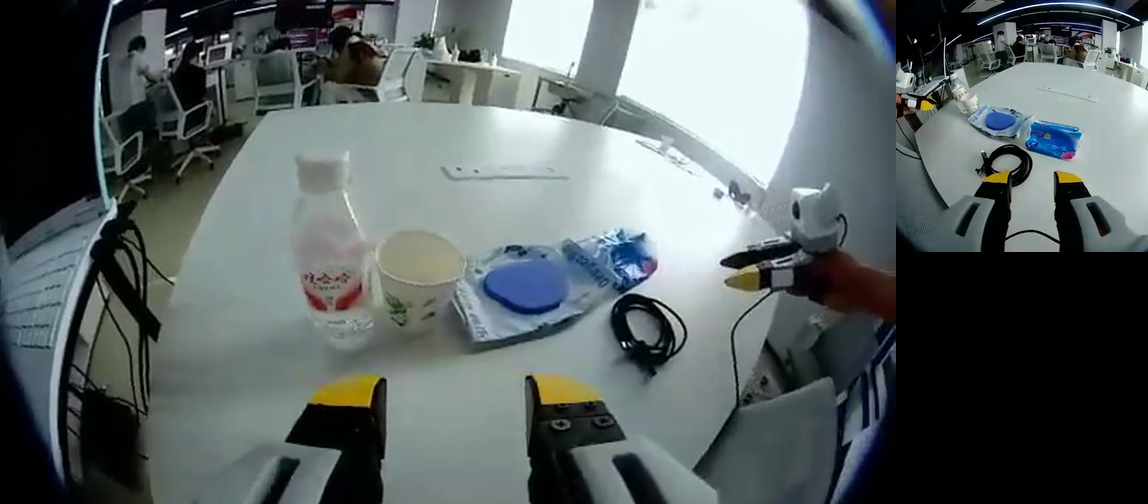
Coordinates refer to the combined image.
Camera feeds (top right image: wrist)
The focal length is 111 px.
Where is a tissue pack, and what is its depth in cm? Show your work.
Pixel: (1053, 139)
Endpoints: (1024, 134), (1078, 145)
Span in the image = √((1078 - 1024)² + (145 - 134)²) = 55 px
Physical span ≈ 13.5 cm
Distance from the camera = focal length · physical span / span in the image = 111 · 13.5 / 55 = 27.2 cm
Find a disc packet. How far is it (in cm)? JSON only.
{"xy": [998, 121], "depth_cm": 34.3}
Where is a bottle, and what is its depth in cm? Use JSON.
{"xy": [957, 89], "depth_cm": 35.1}
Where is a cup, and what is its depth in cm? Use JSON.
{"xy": [968, 103], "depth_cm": 34.0}
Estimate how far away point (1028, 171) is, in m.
0.221
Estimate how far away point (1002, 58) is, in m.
2.883
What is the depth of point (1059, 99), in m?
0.435
